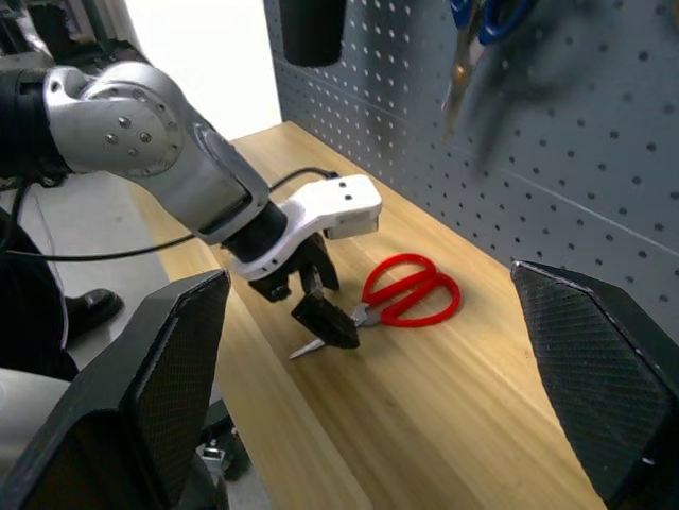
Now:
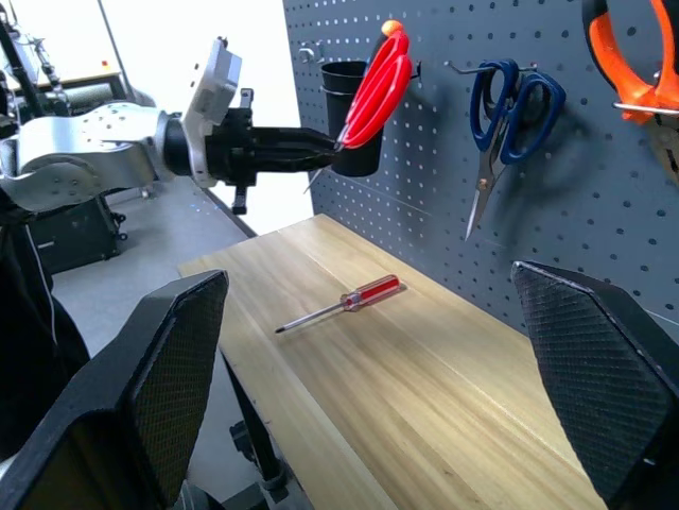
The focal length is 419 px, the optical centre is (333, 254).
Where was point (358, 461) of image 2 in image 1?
[296, 388]
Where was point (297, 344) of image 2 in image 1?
hidden
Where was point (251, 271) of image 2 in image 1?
hidden
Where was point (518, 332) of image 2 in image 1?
[487, 253]
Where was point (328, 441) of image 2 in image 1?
[266, 366]
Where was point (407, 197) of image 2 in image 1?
[377, 98]
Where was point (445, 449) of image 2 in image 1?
[391, 378]
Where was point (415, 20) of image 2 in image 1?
out of view
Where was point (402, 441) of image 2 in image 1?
[347, 368]
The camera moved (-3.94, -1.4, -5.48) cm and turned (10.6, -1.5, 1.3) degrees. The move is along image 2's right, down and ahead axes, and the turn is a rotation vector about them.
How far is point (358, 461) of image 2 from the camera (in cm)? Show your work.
In image 1: (296, 388)
Lens distortion: small
Without the rotation = (296, 388) rotated by (-10.6, 1.5, -1.3) degrees = (309, 480)
Shift in x = 309 − 358 = -49 px
Pixels from centre = 309 − 333 = -24 px
Depth = (focal length × move right − pixels from centre × move ahead) / shift = (419 × (-3.94) − (-24) × (-5.48)) / (-49) = (-1650.86 − 131.52) / (-49) = -1782.38 / (-49) = 36.4 cm
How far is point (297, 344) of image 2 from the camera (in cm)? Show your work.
In image 1: hidden, so can't triangulate
Depth ≈ 49.9 cm
